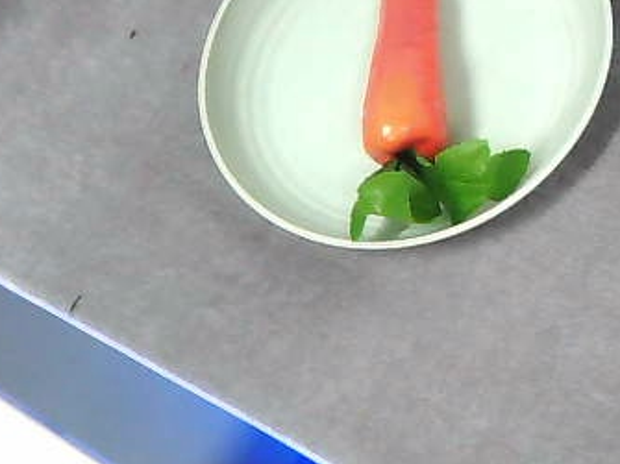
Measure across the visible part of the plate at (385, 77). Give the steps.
Physical size ≈ 19.7 cm
Endpoints: (198, 77), (604, 77)
Size in pixels = 604 − 198 = 406 px
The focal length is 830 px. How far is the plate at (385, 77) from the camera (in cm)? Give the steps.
Depth = focal length × physical size / size in pixels = 830 × 19.7 / 406 = 40.3 cm
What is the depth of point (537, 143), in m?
0.382
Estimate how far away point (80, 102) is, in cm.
45.5
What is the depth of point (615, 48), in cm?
39.1
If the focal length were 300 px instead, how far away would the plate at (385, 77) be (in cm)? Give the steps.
Depth = focal length × physical size / size in pixels = 300 × 19.7 / 406 = 14.6 cm
